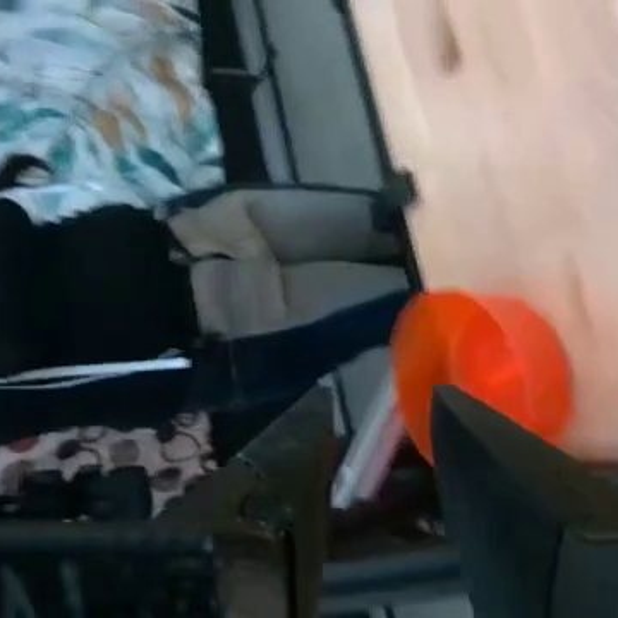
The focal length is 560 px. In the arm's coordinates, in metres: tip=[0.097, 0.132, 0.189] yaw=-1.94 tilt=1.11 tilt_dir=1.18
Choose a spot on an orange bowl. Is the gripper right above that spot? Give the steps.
Orange bowl: at (481, 373)
Where the gripper would land: right of the image
Gap right in the image ≈ -0.162 m
Gap up in the image ≈ -0.099 m
Image right, in the arm's axes = (cos(yaw), sin(yaw)) = (cos(-1.94), sin(-1.94)) = (-0.361, -0.933)
Image up, in the arm's axes = (-sin(yaw), cos(yaw)) = (0.933, -0.361)
Move = gap right * image right + gap up * image up = -0.162 * (-0.361, -0.933) + (-0.099) * (0.933, -0.361) = (-0.034, 0.187) m
Goal = tip + move = (0.097, 0.132) + (-0.034, 0.187) = (0.063, 0.319) m
Distance to move = sqrt((-0.034)^2 + 0.187^2) = 0.190 m
Lined up (within 0.02 m)? 0.190 >= 0.02, so no
